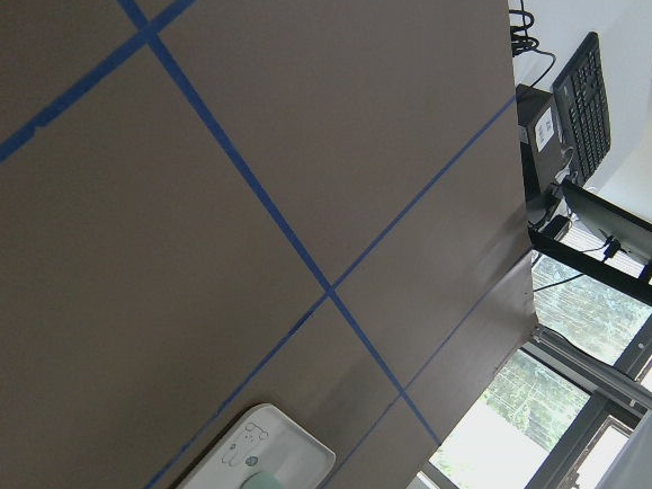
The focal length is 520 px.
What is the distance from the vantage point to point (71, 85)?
1.206ft

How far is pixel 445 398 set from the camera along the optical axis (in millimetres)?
1161

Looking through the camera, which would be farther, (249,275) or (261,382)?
(261,382)

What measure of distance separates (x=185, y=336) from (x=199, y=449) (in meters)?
0.194

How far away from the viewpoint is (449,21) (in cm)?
59.3

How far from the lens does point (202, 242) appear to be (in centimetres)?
51.0

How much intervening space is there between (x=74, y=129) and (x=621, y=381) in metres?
1.256

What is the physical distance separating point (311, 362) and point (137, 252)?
34.4cm

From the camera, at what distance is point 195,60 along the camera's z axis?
41.8 cm

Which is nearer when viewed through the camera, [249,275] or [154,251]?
[154,251]

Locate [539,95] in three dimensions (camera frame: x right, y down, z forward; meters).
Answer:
(0.389, -0.271, 0.942)

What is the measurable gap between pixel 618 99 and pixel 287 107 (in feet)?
3.474

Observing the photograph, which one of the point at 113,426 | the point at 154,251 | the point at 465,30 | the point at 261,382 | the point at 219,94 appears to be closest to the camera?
the point at 219,94

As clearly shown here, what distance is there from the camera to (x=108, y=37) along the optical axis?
368 millimetres

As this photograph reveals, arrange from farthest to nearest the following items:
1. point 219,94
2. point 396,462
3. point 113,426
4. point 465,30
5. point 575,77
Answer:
1. point 396,462
2. point 575,77
3. point 465,30
4. point 113,426
5. point 219,94

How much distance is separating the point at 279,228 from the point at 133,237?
16.3cm

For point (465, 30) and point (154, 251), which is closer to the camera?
point (154, 251)

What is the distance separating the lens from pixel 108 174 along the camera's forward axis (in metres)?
0.416

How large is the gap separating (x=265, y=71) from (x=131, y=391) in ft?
1.138

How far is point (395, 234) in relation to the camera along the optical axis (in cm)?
72.8

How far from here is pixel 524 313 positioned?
1251 millimetres

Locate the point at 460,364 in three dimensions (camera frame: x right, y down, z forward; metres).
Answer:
(0.290, 0.259, 1.128)

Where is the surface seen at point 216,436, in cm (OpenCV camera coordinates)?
(-14.0, 24.6, 67.3)
